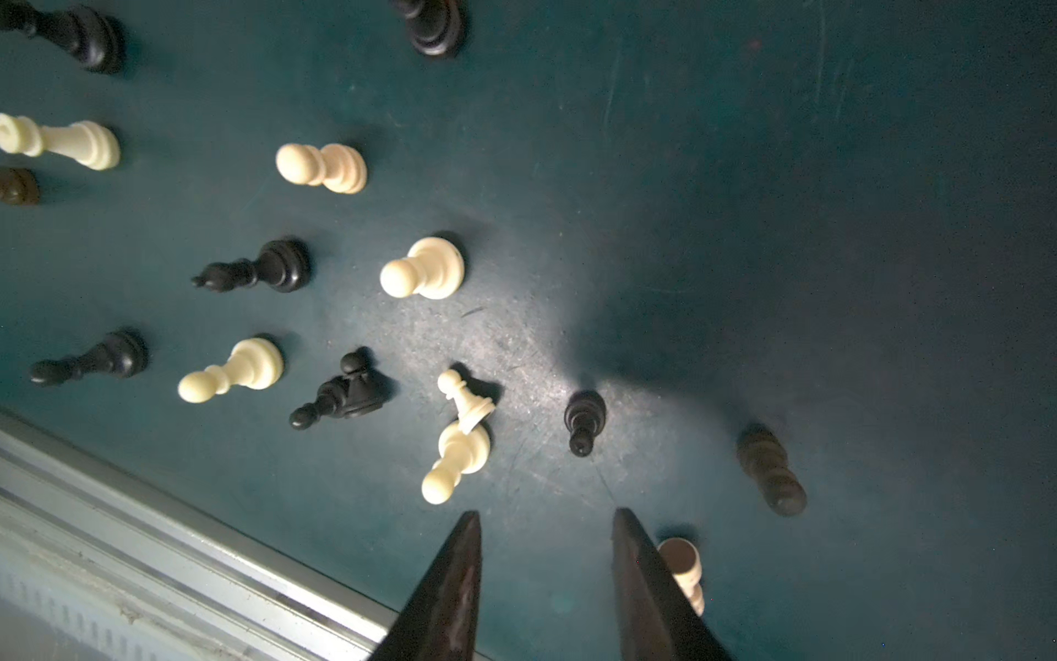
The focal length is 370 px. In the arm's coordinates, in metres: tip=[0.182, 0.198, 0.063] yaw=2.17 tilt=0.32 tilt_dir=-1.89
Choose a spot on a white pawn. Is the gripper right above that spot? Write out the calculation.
White pawn: pixel (255, 363)
Going straight down, the gripper lands at: (564, 427)
Error right in the picture ≈ -0.132 m
Error up in the picture ≈ 0.021 m
Picture right, in the arm's axes = (cos(yaw), sin(yaw)) = (cos(2.17), sin(2.17)) = (-0.564, 0.826)
Picture up, in the arm's axes = (-sin(yaw), cos(yaw)) = (-0.826, -0.564)
Move = error right × picture right + error up × picture up = -0.132 × (-0.564, 0.826) + 0.021 × (-0.826, -0.564) = (0.057, -0.121) m
New position = tip + move = (0.182, 0.198) + (0.057, -0.121) = (0.239, 0.077) m
Length of the move = √(0.057² + (-0.121)²) = 0.134 m
Lined up (within 0.02 m)? 0.134 ≥ 0.02, so no
